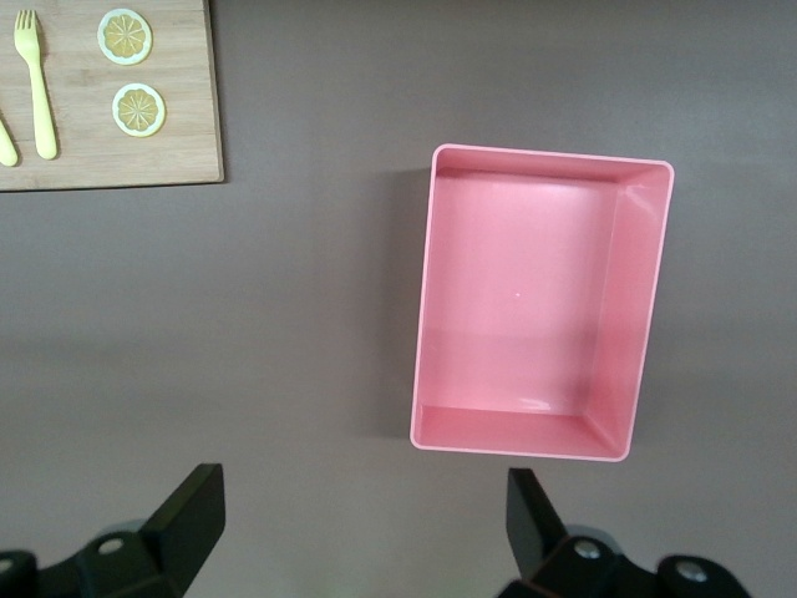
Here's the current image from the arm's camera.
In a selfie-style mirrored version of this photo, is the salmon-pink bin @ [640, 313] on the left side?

yes

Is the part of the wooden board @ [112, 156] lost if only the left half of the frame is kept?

no

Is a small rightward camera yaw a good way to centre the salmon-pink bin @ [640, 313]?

yes

